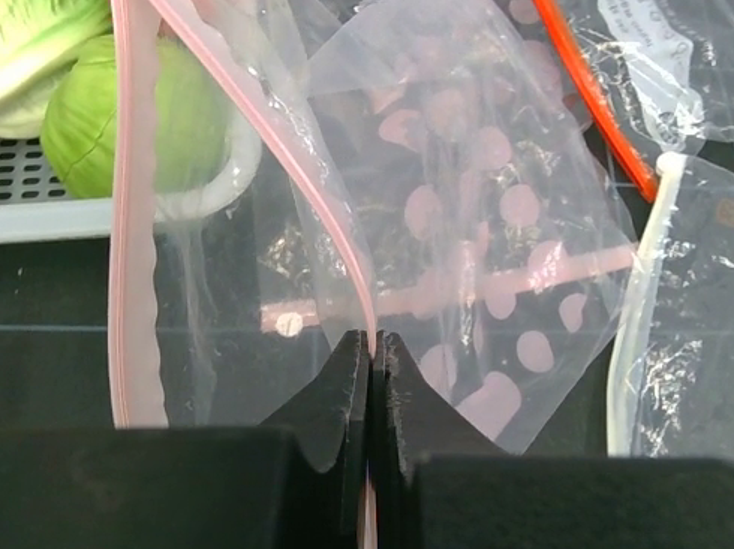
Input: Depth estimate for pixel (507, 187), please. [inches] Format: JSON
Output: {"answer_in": 15.6}
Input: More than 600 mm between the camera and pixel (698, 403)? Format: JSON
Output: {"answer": false}
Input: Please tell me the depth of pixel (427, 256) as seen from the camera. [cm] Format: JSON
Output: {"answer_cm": 37.5}
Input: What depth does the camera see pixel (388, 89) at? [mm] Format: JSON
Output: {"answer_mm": 412}
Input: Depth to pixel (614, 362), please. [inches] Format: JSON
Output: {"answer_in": 14.1}
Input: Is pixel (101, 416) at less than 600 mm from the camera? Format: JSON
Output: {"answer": true}
